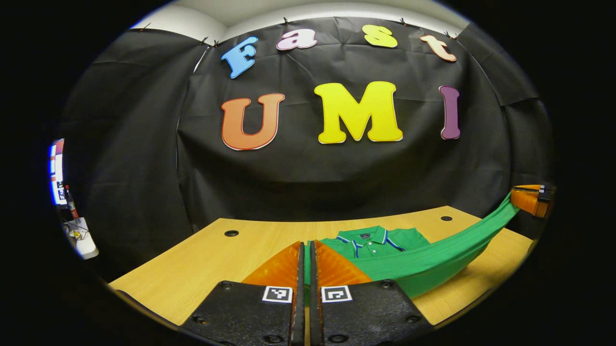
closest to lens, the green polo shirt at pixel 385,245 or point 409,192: The green polo shirt at pixel 385,245
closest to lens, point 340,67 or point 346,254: Point 346,254
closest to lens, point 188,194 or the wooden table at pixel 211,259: The wooden table at pixel 211,259
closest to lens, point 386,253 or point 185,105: Point 386,253
